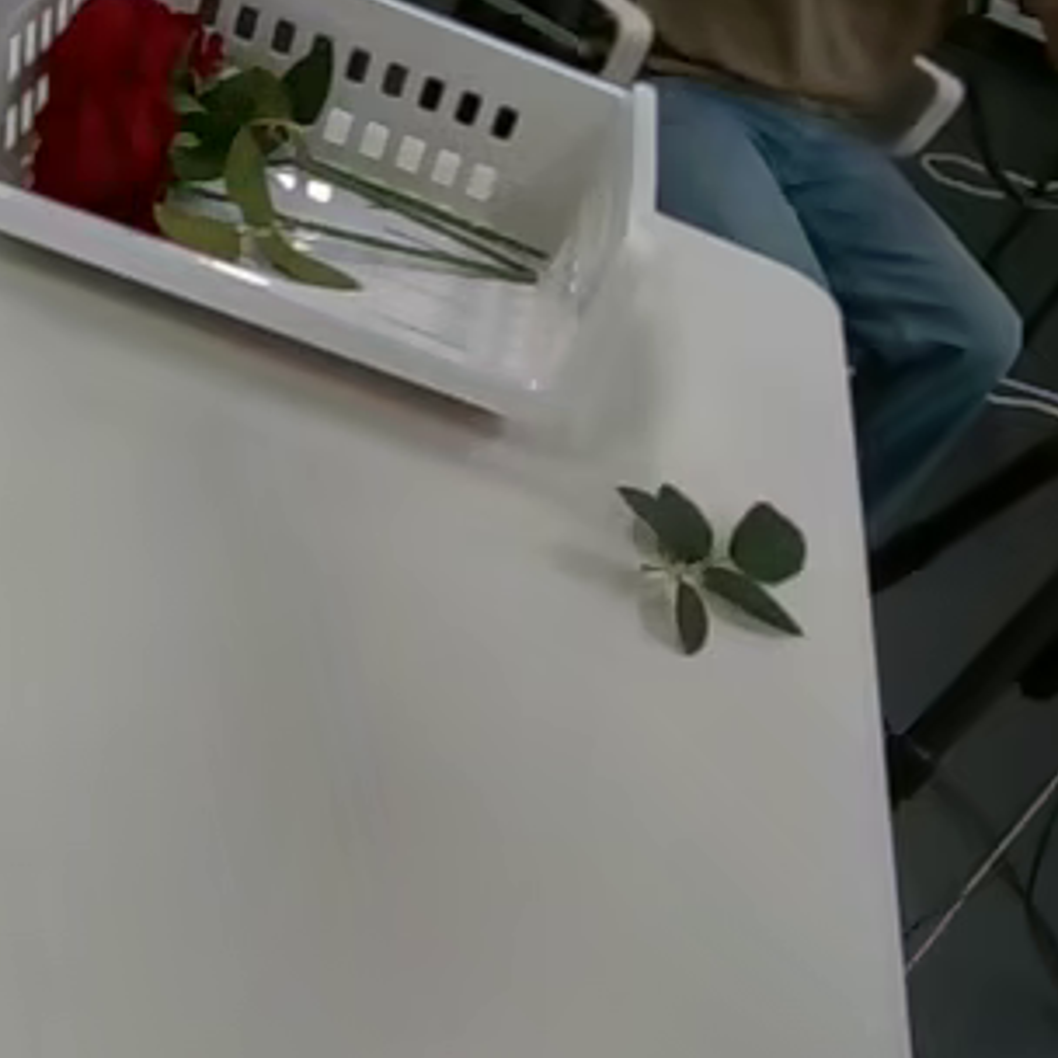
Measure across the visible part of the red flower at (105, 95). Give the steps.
Actual size ~ 7.2 cm
Edge pixels: (50, 72), (175, 124)
Apparent size = sqrt((175 - 50)**2 + (124 - 72)**2) = 135 px
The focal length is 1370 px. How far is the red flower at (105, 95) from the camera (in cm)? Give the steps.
Depth = focal length * actual size / apparent size = 1370 * 7.2 / 135 = 73.1 cm
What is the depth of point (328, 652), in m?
0.582
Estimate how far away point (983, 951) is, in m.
1.637
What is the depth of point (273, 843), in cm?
50.2
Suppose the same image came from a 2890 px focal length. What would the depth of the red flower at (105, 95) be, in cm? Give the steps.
Depth = focal length * actual size / apparent size = 2890 * 7.2 / 135 = 154.1 cm
